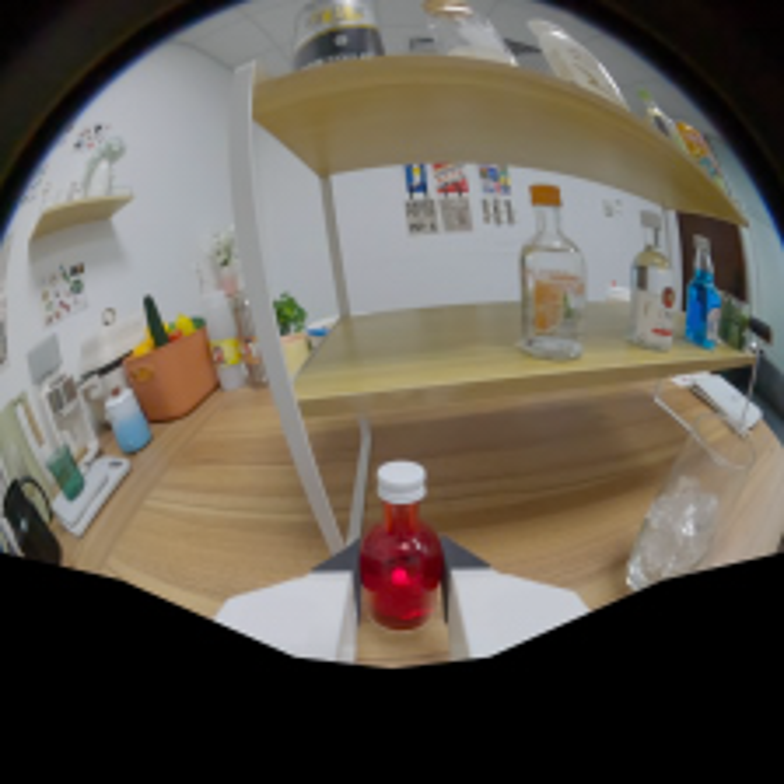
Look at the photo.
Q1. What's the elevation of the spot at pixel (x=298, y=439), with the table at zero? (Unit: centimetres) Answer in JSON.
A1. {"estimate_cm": 13.8}

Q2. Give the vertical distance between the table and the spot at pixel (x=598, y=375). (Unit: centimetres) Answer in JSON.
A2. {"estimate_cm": 15.6}

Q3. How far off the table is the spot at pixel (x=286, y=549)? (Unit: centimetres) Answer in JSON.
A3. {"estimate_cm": 0.0}

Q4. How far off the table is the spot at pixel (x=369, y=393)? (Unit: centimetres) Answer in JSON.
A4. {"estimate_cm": 15.9}

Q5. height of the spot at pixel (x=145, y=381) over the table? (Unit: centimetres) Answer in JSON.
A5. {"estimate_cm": 10.0}

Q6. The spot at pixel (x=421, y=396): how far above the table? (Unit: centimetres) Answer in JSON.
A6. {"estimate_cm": 15.4}

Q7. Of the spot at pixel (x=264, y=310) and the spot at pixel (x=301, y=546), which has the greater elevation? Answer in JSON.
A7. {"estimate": "spot at pixel (x=264, y=310)"}

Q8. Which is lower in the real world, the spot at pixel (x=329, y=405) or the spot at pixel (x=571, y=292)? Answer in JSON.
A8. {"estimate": "spot at pixel (x=329, y=405)"}

